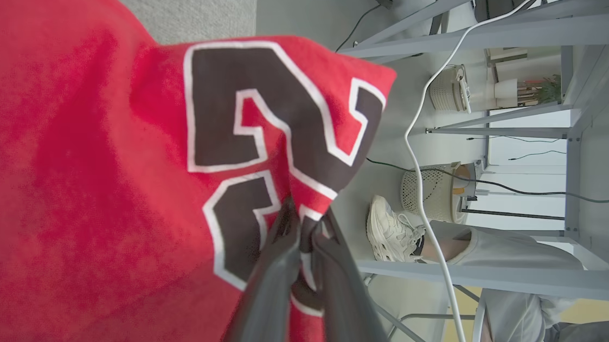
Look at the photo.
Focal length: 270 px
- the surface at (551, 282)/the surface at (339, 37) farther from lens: The surface at (339, 37).
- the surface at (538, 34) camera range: 538 mm.
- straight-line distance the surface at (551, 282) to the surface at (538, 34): 515 mm.
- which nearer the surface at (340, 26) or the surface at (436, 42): The surface at (436, 42).
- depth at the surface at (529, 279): 561 mm.
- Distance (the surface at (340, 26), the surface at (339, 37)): 44 mm.
